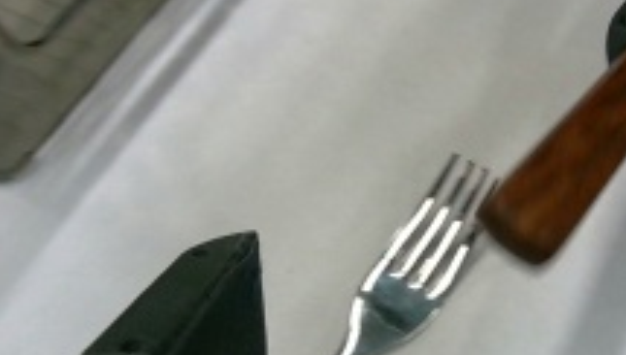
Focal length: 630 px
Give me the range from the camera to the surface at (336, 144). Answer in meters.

The depth is 0.223 m.

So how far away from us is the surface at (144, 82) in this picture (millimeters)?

The depth is 248 mm.

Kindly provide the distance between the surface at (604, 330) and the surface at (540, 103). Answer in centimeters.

Looks like 8.4 cm.

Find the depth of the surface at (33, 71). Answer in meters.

That's 0.221 m.

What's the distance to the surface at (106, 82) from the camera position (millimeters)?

Depth: 250 mm.

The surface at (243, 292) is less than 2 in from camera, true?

no

